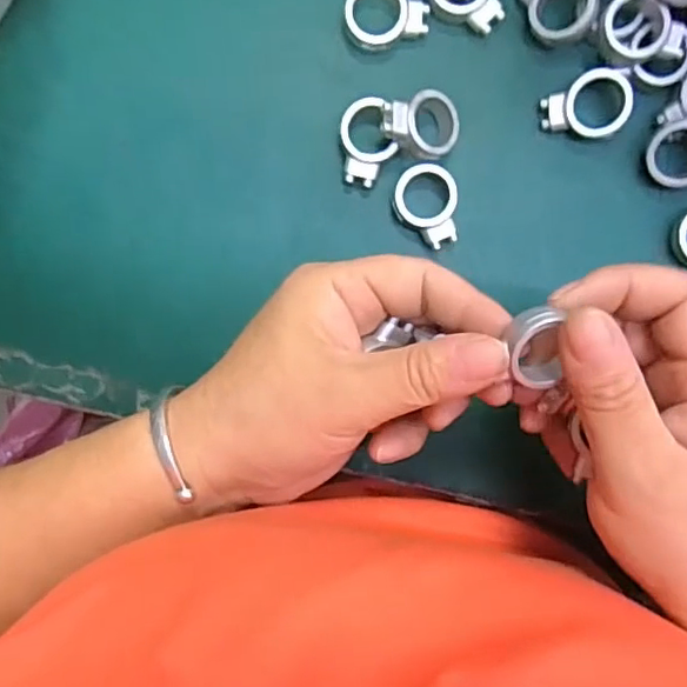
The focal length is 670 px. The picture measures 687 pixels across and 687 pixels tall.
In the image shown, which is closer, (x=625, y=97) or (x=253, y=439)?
(x=253, y=439)

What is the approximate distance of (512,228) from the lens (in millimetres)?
293

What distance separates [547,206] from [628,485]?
0.135 meters

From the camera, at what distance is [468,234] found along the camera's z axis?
0.959 ft

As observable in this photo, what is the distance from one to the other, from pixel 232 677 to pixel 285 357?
0.095 meters

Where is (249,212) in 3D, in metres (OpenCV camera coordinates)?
(-0.041, -0.055, 0.290)

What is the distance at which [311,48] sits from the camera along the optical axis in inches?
11.36

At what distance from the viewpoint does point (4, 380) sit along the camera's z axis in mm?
289

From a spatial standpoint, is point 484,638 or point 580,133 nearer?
point 484,638

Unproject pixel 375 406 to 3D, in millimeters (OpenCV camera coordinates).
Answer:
(10, 20, 211)

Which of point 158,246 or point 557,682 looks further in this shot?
point 158,246

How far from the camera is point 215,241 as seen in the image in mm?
289

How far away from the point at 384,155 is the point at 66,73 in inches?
5.43

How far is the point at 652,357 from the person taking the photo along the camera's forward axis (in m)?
0.224

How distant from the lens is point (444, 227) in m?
0.287

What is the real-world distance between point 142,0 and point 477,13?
138mm

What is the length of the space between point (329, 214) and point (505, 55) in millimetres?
98

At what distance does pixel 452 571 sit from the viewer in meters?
0.219

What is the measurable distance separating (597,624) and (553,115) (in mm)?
198

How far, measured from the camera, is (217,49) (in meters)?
0.287

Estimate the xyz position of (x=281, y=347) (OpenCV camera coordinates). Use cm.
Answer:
(-2.0, 0.2, 21.5)
